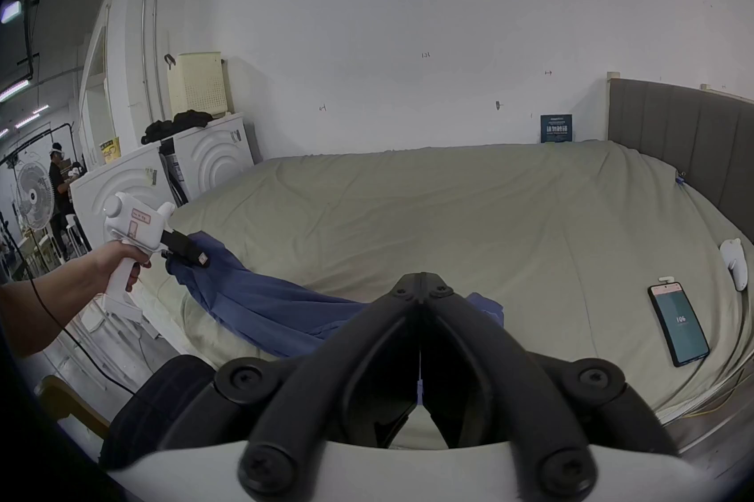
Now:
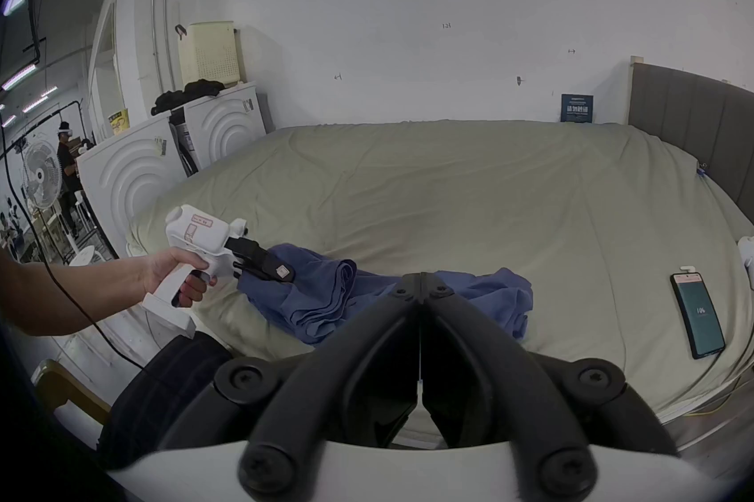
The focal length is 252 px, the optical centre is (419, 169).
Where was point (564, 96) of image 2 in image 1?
[543, 117]
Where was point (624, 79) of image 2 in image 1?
[602, 95]
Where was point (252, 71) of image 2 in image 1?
[239, 102]
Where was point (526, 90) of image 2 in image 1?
[505, 113]
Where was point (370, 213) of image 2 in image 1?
[353, 243]
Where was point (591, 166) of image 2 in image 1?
[569, 185]
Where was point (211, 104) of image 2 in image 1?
[200, 135]
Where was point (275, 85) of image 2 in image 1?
[262, 116]
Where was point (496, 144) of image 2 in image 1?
[475, 169]
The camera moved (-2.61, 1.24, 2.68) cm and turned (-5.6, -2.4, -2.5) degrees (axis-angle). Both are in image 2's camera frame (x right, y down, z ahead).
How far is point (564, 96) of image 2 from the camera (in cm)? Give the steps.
Match in image 1: (543, 117)
Lens distortion: too large to triangulate
Depth by eye ≈ 110.6 cm
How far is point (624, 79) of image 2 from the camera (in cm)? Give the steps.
Match in image 1: (602, 95)
Lens distortion: too large to triangulate
Depth by eye ≈ 96.1 cm
